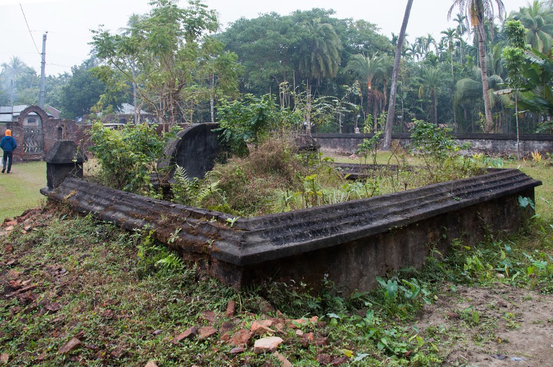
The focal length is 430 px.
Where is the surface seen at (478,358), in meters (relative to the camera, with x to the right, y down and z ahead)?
(1.22, 1.05, 2.61)

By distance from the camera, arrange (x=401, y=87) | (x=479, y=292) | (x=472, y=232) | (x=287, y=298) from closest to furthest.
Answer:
(x=287, y=298), (x=479, y=292), (x=472, y=232), (x=401, y=87)

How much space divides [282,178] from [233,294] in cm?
270

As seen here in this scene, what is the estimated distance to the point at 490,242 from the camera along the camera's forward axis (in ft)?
17.0

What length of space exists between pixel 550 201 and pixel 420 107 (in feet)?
109

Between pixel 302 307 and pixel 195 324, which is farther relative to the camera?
pixel 302 307

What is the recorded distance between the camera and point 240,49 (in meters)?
36.2

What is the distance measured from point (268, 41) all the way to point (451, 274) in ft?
106

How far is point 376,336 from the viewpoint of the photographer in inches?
107

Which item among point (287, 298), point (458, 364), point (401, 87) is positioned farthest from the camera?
point (401, 87)

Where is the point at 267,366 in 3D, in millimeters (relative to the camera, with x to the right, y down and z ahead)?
(-44, 895, 2107)

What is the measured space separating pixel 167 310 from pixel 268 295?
2.11 feet

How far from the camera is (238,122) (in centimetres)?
601

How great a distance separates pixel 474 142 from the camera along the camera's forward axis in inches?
644

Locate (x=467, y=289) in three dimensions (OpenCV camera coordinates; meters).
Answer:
(1.74, 0.96, 3.91)

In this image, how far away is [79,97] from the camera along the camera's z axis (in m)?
40.5

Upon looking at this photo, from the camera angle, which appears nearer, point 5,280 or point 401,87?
point 5,280

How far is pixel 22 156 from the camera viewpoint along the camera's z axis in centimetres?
1819

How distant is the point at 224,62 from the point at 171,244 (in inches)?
659

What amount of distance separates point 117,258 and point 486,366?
269cm

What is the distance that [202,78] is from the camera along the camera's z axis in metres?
19.0

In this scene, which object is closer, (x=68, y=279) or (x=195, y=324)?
(x=195, y=324)

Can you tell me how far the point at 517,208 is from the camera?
19.4 feet
